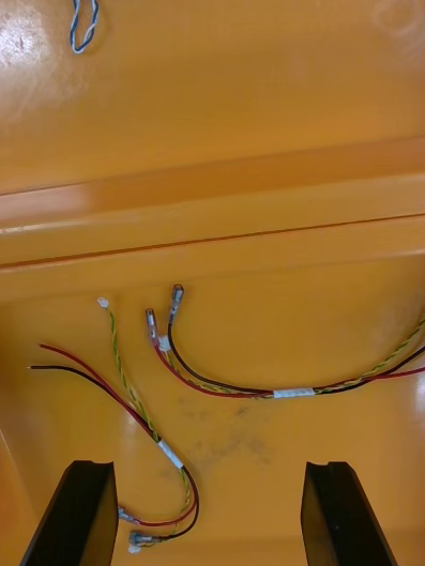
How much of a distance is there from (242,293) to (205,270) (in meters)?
0.076

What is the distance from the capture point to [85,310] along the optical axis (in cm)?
24.3

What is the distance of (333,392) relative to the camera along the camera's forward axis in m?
0.254

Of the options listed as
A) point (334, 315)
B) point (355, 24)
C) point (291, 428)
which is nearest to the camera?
point (355, 24)

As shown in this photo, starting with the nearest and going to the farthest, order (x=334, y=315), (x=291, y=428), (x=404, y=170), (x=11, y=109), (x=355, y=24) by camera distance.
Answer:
(x=404, y=170) → (x=355, y=24) → (x=11, y=109) → (x=334, y=315) → (x=291, y=428)

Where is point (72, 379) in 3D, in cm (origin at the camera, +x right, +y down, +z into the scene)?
(-8.7, 5.9, 26.2)

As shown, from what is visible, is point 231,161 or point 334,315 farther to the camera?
point 334,315

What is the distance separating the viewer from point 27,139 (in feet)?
0.685

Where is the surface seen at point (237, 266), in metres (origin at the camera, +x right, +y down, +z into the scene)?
(0.009, -0.006, 0.160)

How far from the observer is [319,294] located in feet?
0.762

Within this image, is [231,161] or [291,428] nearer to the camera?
[231,161]

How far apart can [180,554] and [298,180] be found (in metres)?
0.296

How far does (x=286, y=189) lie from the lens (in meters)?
0.150

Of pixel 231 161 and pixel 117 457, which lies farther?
pixel 117 457

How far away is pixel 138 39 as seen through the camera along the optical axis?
18.8 centimetres

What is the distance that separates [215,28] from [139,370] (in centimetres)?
18.8

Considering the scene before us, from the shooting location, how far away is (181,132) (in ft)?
0.668

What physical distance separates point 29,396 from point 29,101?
0.579ft

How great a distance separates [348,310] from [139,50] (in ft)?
0.558

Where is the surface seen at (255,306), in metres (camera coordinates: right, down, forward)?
(0.024, 0.013, 0.237)

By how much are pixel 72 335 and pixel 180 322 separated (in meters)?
0.065

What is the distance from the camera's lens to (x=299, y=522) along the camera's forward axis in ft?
0.981

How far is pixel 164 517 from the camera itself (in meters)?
0.304
